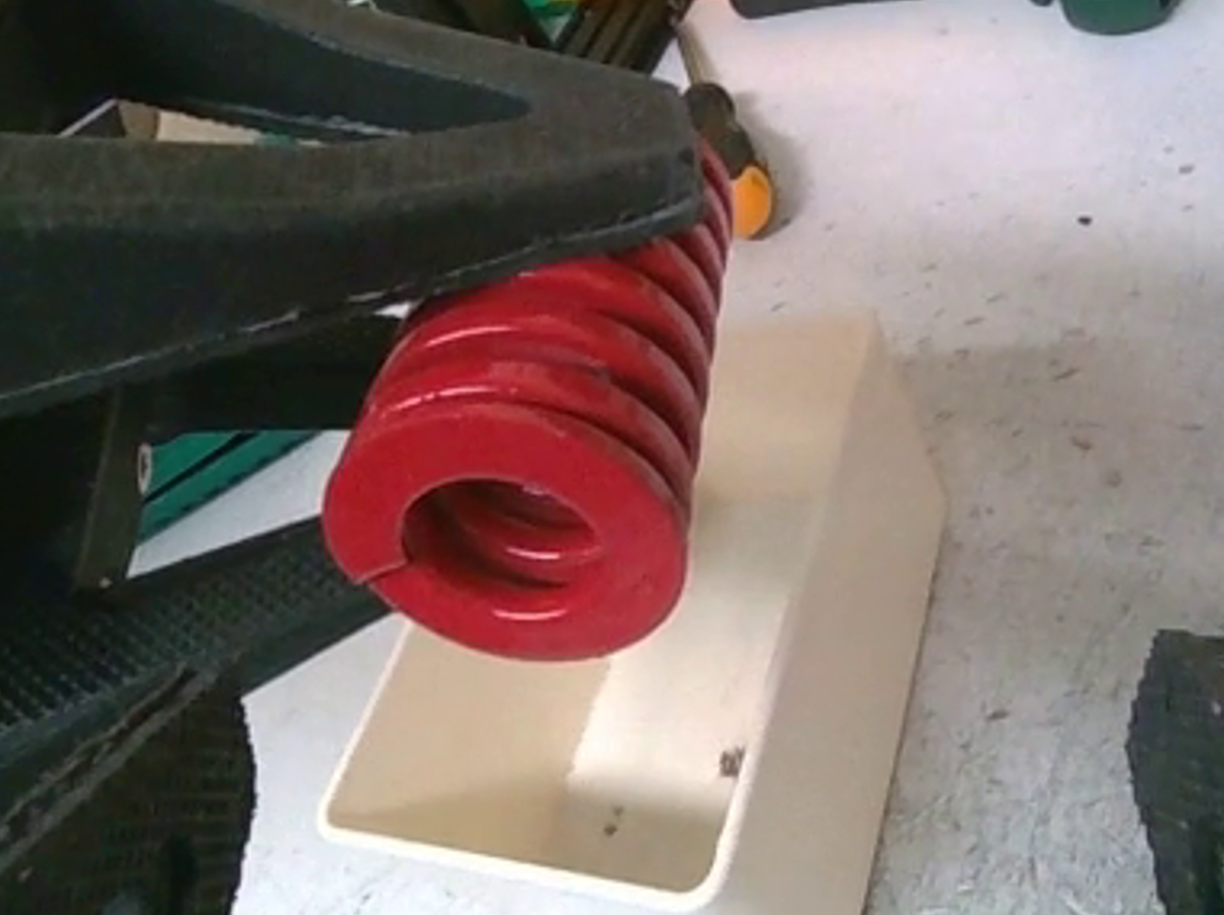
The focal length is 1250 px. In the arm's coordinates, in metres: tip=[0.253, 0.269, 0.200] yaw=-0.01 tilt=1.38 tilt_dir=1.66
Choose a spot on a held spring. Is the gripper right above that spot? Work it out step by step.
Held spring: pixel (531, 435)
Where the gripper would land: below the picture
Error right in the picture ≈ 0.000 m
Error up in the picture ≈ 0.011 m
Picture right, in the arm's axes = (cos(yaw), sin(yaw)) = (cos(-0.01), sin(-0.01)) = (1.000, -0.010)
Picture up, in the arm's axes = (-sin(yaw), cos(yaw)) = (0.010, 1.000)
Move = error right × picture right + error up × picture up = 0.000 × (1.000, -0.010) + 0.011 × (0.010, 1.000) = (0.000, 0.011) m
Goal = tip + move = (0.253, 0.269) + (0.000, 0.011) = (0.253, 0.280) m
Length of the move = √(0.000² + 0.011²) = 0.011 m
Lined up (within 0.02 m)? 0.011 < 0.02, so yes
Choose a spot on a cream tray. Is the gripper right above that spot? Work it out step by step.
Cream tray: pixel (843, 579)
Where the gripper would land: below the picture
Error right in the picture ≈ -0.031 m
Error up in the picture ≈ 0.118 m
Picture right, in the arm's axes = (cos(yaw), sin(yaw)) = (cos(-0.01), sin(-0.01)) = (1.000, -0.010)
Picture up, in the arm's axes = (-sin(yaw), cos(yaw)) = (0.010, 1.000)
Move = error right × picture right + error up × picture up = -0.031 × (1.000, -0.010) + 0.118 × (0.010, 1.000) = (-0.030, 0.118) m
Goal = tip + move = (0.253, 0.269) + (-0.030, 0.118) = (0.223, 0.387) m
Length of the move = √((-0.030)² + 0.118²) = 0.122 m
Lined up (within 0.02 m)? 0.122 ≥ 0.02, so no
